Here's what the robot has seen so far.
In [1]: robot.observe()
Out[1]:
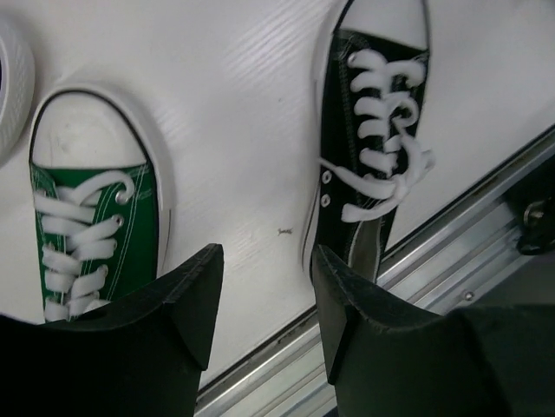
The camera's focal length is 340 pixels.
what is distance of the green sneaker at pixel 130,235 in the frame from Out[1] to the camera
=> 236 mm.
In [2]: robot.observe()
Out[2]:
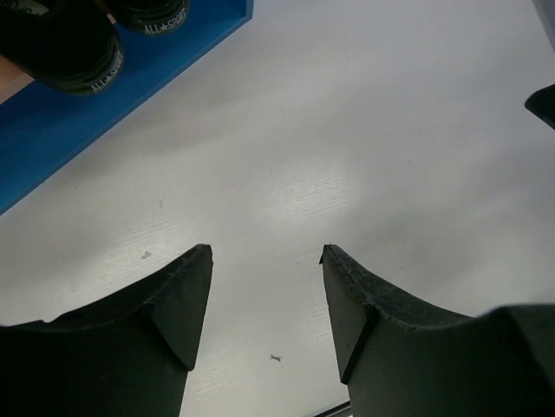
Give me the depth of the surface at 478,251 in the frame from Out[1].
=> 327 mm.
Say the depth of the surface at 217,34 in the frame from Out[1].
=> 254 mm.
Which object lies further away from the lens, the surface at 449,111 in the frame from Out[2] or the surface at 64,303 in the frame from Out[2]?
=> The surface at 449,111 in the frame from Out[2].
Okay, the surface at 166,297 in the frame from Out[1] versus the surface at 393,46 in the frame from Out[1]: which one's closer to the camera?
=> The surface at 166,297 in the frame from Out[1].
